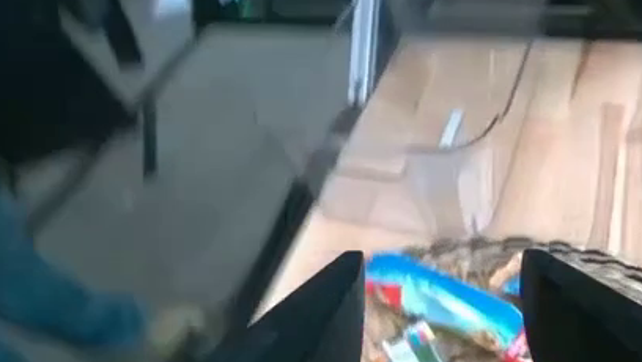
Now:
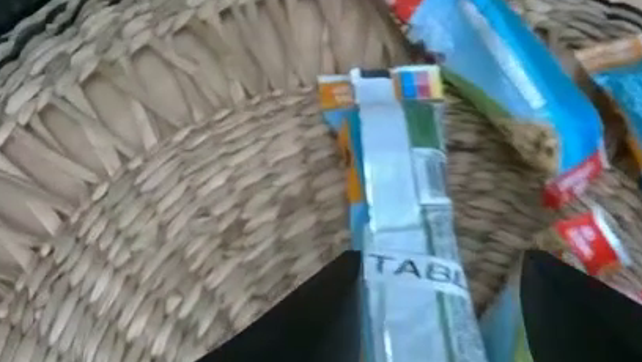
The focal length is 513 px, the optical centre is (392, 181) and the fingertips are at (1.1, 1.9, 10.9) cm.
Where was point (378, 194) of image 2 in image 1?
out of view
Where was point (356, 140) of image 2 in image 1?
out of view
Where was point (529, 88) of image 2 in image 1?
[468, 315]
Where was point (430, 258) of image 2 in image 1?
out of view
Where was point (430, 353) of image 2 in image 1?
out of view
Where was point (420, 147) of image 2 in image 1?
out of view
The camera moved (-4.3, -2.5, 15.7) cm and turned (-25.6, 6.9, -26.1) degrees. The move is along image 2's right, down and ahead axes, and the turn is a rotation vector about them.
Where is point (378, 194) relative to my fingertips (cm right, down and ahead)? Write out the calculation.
Match in image 1: out of view, so can't triangulate
Depth ≈ 15.1 cm
Right of the camera = (x - centre x) · depth / focal length = (378 - 392) · 15.1 / 513 = -0.4 cm
Down from the camera = (y - centre y) · depth / focal length = (194 - 181) · 15.1 / 513 = 0.4 cm
From the fingertips = (right, down, depth) - fingertips = (-0.4, 0.4, 15.1) - (1.1, 1.9, 10.9) = (-1.5, -1.5, 4.2) cm
Is that point where the fingertips would close? no
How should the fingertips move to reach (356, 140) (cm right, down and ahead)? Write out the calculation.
Match in image 1: out of view, so can't triangulate
Depth ≈ 16.2 cm
Right of the camera = (x - centre x) · depth / focal length = (356 - 392) · 16.2 / 513 = -1.1 cm
Down from the camera = (y - centre y) · depth / focal length = (140 - 181) · 16.2 / 513 = -1.3 cm
From the fingertips = (right, down, depth) - fingertips = (-1.1, -1.3, 16.2) - (1.1, 1.9, 10.9) = (-2.2, -3.2, 5.3) cm
Is that point where the fingertips would close? no
